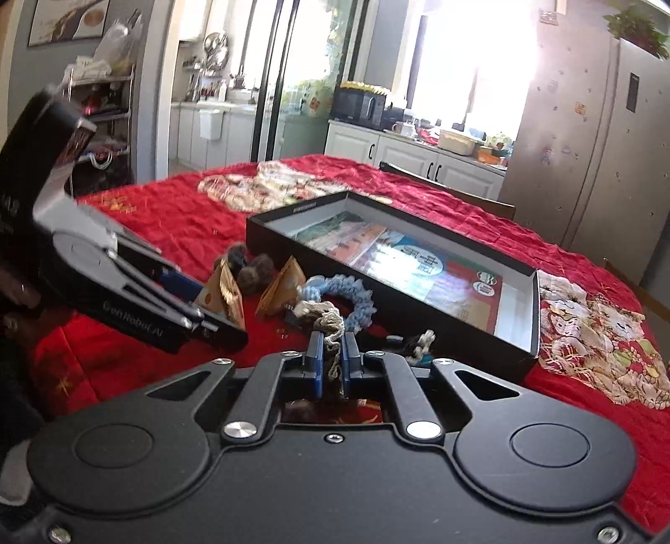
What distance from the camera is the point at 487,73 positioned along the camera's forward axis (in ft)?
5.87

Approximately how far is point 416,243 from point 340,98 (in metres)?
2.11

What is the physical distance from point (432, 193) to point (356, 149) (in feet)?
5.20

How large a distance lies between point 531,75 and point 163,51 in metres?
1.76

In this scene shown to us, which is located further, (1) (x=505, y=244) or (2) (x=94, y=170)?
(2) (x=94, y=170)

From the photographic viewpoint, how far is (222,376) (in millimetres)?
77

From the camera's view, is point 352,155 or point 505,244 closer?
point 505,244

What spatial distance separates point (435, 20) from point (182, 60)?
319.4cm

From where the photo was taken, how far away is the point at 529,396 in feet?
0.20

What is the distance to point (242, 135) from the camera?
254.1 centimetres

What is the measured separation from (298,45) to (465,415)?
2386 millimetres

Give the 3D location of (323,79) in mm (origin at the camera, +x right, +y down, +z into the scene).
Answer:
(-81, -1451, 2160)

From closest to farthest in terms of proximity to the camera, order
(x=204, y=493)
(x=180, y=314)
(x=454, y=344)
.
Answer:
(x=204, y=493) < (x=180, y=314) < (x=454, y=344)

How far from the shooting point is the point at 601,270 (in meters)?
0.53

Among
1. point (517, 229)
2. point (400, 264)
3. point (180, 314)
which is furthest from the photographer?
point (517, 229)

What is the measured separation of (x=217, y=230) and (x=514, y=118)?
2235 mm

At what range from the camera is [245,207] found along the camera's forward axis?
46.8 centimetres

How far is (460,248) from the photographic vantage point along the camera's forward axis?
422 mm

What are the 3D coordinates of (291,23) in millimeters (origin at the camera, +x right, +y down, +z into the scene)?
(-272, -1568, 1583)

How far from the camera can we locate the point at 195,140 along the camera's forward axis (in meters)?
3.06

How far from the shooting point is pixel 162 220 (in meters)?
0.39

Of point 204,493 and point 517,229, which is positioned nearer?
point 204,493

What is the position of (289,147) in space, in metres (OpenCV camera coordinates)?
(-0.330, -0.864, 2.207)
